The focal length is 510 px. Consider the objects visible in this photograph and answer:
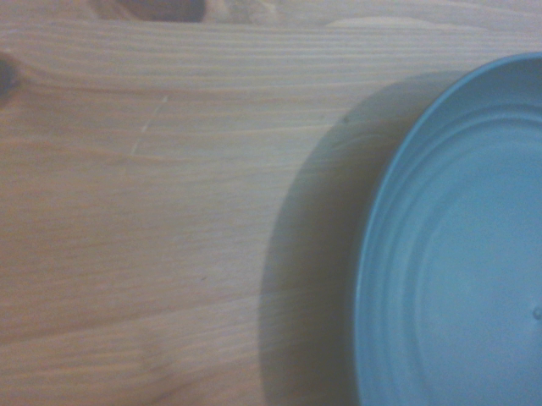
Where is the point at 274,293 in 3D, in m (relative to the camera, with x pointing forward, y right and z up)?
(0.194, 0.001, -0.034)

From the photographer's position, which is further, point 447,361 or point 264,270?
point 447,361

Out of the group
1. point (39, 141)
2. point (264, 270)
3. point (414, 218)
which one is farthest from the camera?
point (414, 218)

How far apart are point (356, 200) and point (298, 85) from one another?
0.053 metres

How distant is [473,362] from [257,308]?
3.98 inches

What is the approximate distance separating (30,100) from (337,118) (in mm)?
115

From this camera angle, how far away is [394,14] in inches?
9.14

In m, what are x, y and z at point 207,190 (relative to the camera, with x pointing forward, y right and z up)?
(0.188, -0.023, 0.004)

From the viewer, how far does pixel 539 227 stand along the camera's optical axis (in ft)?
0.803

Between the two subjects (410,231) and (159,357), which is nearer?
(159,357)

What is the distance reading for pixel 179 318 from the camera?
0.585 feet

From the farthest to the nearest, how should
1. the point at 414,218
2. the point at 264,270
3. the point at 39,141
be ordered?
the point at 414,218 > the point at 264,270 > the point at 39,141

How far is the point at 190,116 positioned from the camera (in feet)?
0.618

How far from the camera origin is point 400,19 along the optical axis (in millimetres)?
233

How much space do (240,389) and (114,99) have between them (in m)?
0.111

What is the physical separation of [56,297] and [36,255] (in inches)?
0.58

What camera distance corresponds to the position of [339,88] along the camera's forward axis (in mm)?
216

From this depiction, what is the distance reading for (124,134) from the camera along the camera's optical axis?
17.8cm

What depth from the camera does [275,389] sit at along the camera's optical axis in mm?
190

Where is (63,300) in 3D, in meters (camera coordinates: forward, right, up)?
(0.164, -0.066, -0.031)

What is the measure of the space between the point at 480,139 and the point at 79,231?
17.0 cm

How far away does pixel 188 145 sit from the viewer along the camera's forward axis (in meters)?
0.187

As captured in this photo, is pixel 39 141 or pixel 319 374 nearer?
pixel 39 141
